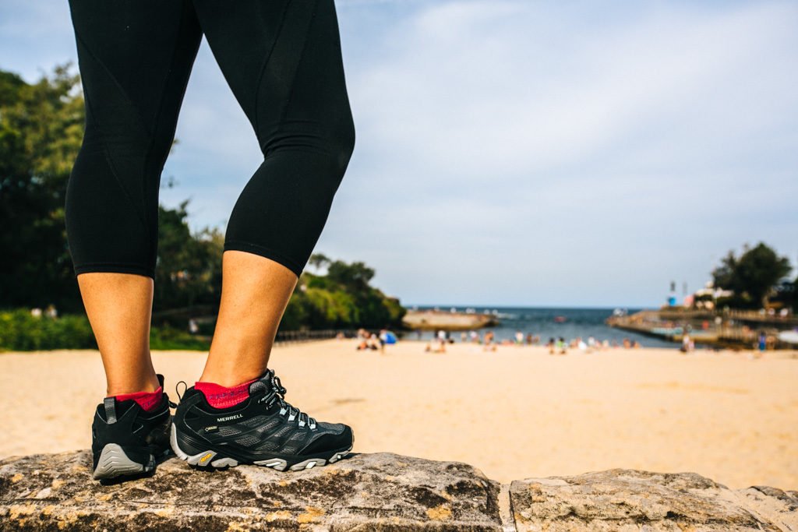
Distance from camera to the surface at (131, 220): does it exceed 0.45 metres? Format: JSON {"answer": true}
